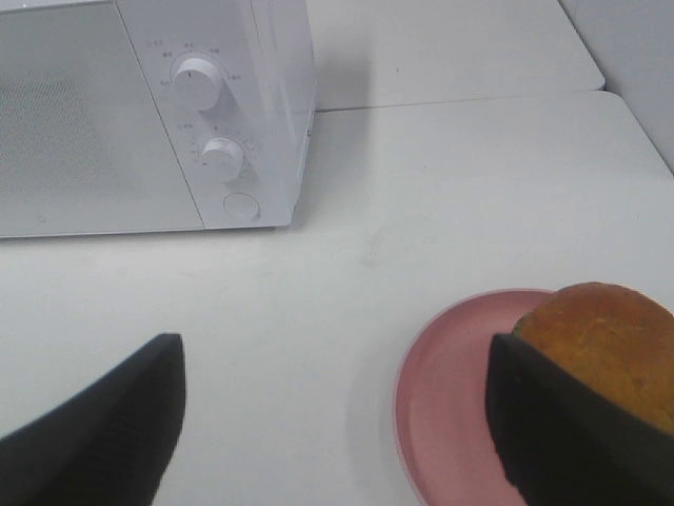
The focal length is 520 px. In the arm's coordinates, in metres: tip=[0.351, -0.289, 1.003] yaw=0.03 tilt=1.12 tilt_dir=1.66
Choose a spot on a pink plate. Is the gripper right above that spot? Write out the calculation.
Pink plate: pixel (453, 401)
Going straight down, the gripper lands: below the picture
Offset right in the picture ≈ 0.060 m
Offset up in the picture ≈ 0.114 m
Picture right, in the arm's axes = (cos(yaw), sin(yaw)) = (cos(0.03), sin(0.03)) = (1.000, 0.030)
Picture up, in the arm's axes = (-sin(yaw), cos(yaw)) = (-0.030, 1.000)
Move = offset right × picture right + offset up × picture up = 0.060 × (1.000, 0.030) + 0.114 × (-0.030, 1.000) = (0.057, 0.116) m
Target = tip + move = (0.351, -0.289) + (0.057, 0.116) = (0.408, -0.173) m
Length of the move = √(0.057² + 0.116²) = 0.129 m
Lined up (within 0.02 m)? 0.129 ≥ 0.02, so no
